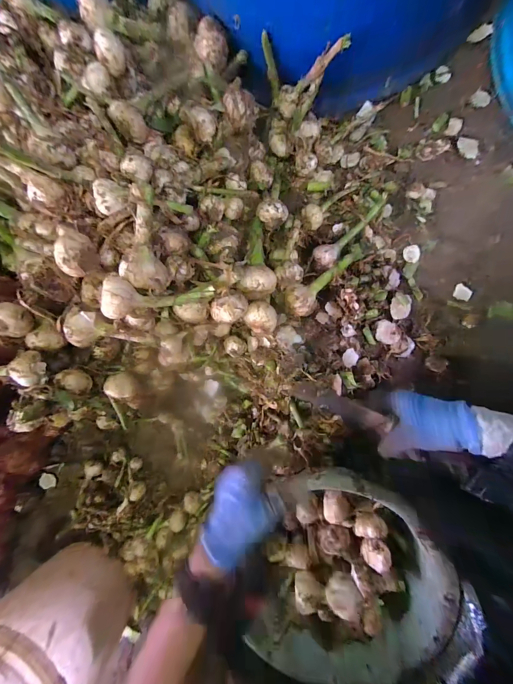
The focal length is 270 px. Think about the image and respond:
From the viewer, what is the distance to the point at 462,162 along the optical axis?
1.575 ft

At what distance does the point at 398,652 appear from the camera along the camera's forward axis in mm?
402

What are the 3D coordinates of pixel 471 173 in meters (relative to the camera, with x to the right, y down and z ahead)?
(0.388, -0.305, 0.479)

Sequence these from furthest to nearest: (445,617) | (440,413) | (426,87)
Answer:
(426,87)
(445,617)
(440,413)

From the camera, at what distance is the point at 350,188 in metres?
0.483

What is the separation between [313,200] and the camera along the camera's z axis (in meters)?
0.503

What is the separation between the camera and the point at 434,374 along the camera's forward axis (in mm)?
486

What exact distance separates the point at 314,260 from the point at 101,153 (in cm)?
34.7

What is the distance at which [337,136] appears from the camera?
0.484 m

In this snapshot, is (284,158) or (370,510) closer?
(370,510)

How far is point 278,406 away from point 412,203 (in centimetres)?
44.8

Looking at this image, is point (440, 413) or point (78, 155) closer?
point (440, 413)

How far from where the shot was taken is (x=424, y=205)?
488 mm

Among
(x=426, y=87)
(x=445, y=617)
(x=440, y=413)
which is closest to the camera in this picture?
(x=440, y=413)

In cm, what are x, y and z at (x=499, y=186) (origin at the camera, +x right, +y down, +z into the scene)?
(42.9, -27.4, 46.9)

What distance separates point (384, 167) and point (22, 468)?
90.3cm

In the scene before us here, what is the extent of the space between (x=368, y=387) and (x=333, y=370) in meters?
0.071

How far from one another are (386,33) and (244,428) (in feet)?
2.343

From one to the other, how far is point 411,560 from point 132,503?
52.6 centimetres

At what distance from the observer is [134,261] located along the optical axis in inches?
13.38

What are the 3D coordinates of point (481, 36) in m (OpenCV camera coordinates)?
(0.404, -0.548, 0.477)

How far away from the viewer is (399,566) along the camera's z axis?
45.1cm
